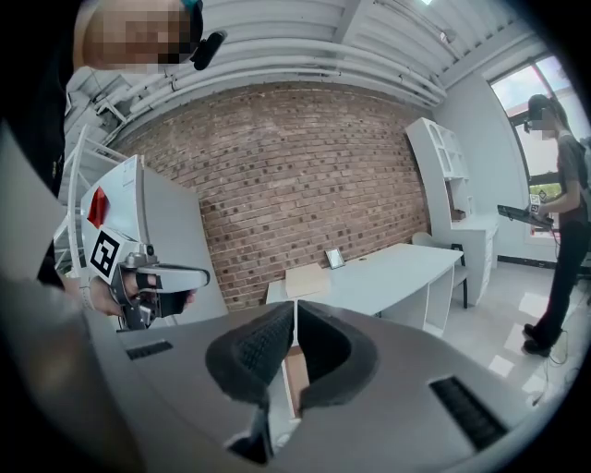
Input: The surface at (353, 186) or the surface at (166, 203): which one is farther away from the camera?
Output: the surface at (353, 186)
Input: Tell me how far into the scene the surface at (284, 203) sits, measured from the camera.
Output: 101.4 centimeters
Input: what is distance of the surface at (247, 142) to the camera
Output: 94.8 centimeters
